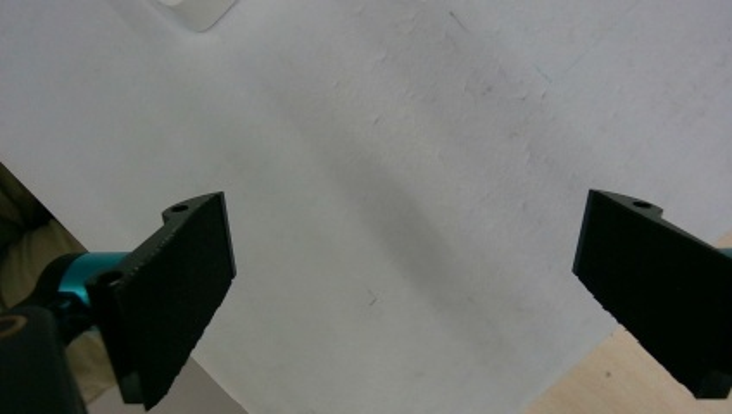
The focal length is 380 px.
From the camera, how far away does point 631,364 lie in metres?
0.217

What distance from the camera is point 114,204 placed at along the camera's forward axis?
0.210 meters

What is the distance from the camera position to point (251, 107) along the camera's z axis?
0.204 m

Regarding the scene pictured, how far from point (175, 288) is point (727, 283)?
99mm

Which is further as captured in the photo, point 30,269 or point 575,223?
point 30,269

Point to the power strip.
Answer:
(197,9)

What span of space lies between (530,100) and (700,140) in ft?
0.297

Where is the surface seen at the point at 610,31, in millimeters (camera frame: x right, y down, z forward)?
(128, -91, 195)

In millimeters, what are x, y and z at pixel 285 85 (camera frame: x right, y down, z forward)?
(-43, -66, 203)

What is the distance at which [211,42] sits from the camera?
203mm

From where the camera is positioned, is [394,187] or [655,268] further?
[394,187]

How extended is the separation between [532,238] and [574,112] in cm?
7.0

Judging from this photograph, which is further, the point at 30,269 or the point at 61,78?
the point at 30,269

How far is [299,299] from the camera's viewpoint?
0.208m

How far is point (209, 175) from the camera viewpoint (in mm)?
207

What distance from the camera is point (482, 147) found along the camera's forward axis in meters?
0.200

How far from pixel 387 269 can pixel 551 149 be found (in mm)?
109

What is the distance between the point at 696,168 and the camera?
196 mm
